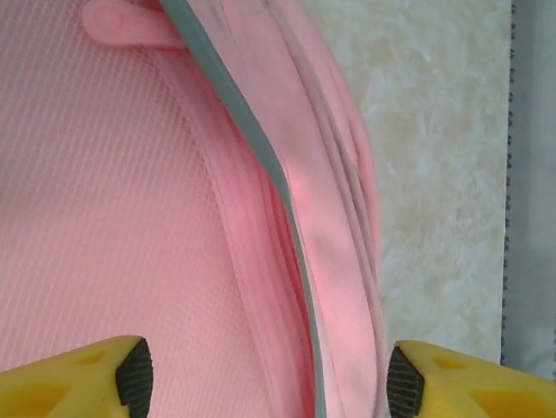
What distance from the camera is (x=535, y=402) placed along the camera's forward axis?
0.070 meters

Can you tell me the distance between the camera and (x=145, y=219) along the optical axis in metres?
0.152

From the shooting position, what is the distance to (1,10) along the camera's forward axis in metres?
0.120

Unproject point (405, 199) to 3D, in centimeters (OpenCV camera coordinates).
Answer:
(12.3, -0.9, 43.2)

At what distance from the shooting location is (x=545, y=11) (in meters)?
0.577

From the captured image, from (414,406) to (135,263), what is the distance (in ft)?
0.341

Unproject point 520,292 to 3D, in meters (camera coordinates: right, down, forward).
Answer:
(0.346, 0.119, 0.640)

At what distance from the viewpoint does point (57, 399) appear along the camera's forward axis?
71 millimetres

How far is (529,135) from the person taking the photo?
0.608m

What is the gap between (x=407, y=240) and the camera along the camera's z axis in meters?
0.441

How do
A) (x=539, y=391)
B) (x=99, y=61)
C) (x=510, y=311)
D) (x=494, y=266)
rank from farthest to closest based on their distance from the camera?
(x=510, y=311) > (x=494, y=266) > (x=99, y=61) > (x=539, y=391)

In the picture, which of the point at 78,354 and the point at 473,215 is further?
the point at 473,215

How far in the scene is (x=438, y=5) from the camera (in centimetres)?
44.0

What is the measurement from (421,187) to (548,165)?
26.5 centimetres

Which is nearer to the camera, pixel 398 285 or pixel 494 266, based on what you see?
pixel 398 285

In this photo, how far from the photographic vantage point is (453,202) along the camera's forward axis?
488 mm

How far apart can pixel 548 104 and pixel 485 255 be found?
224 millimetres

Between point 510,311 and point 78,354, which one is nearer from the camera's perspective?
point 78,354

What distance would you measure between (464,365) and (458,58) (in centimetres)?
46.4

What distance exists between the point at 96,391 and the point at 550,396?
70mm

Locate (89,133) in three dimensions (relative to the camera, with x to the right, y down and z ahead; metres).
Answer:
(-0.059, -0.024, 0.137)

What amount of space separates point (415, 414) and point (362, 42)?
1.139 ft

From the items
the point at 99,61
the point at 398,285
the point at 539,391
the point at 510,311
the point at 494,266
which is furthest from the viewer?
the point at 510,311
